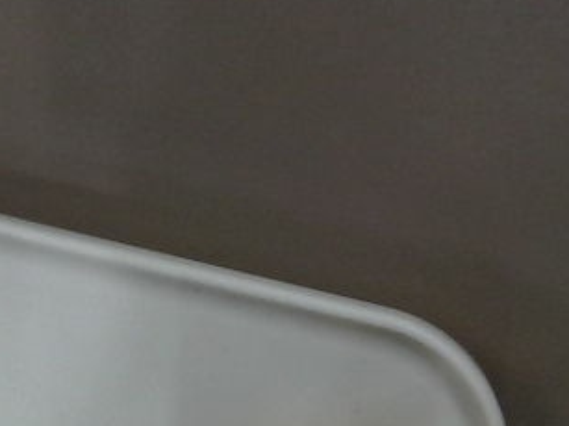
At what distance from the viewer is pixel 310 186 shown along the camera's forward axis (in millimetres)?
205

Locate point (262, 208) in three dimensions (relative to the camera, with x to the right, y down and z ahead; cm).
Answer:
(-0.5, -0.1, 21.0)

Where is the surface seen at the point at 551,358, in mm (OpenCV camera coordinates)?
(63, 35, 198)

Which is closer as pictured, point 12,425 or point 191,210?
point 191,210

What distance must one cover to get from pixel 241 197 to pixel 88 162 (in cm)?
4.0

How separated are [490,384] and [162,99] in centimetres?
10.5

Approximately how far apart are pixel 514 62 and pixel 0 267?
5.52 inches

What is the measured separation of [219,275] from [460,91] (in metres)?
0.071

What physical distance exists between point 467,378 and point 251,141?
75 mm

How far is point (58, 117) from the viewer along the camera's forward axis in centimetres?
21.9

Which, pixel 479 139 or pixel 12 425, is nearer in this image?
pixel 479 139

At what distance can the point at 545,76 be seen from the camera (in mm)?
184

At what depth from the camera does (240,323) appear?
0.709 ft

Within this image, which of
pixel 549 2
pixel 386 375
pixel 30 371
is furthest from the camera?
pixel 30 371

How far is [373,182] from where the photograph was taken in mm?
201

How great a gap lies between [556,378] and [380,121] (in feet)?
0.243

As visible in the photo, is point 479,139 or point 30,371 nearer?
point 479,139

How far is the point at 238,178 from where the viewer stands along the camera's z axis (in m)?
0.209

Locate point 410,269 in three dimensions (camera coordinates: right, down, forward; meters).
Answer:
(0.030, 0.014, 0.203)

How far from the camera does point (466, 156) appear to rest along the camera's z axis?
193mm

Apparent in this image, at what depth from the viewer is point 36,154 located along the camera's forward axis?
8.77 inches

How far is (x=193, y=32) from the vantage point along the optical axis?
20.4 cm

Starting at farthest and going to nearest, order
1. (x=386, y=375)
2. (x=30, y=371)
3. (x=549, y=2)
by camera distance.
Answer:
1. (x=30, y=371)
2. (x=386, y=375)
3. (x=549, y=2)
